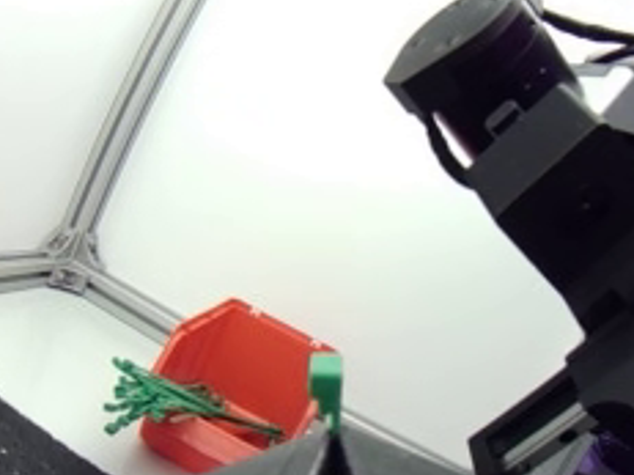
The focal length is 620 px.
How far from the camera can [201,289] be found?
0.856 meters

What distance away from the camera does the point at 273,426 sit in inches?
27.08

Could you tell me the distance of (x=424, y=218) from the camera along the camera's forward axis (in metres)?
0.801

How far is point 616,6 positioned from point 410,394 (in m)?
0.606

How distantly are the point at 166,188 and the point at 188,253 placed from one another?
0.099 m

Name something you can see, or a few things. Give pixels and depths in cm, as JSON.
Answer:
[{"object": "green stub", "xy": [327, 391], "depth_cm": 10.7}]

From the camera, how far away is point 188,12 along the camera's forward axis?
82.8cm

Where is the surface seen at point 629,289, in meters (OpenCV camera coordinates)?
(0.092, 0.014, 0.166)

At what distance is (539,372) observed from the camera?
777 millimetres

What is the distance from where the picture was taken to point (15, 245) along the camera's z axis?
30.27 inches

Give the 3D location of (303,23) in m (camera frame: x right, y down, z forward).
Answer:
(-0.020, -0.296, 0.824)

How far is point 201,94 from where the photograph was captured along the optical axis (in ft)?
2.793

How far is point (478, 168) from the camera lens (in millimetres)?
180

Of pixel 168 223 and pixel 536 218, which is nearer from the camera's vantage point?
pixel 536 218

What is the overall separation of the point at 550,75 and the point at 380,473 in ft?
0.601

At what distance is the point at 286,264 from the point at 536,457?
2.155ft

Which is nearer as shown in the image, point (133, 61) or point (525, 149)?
point (525, 149)

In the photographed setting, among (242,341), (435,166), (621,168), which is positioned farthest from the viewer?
(435,166)
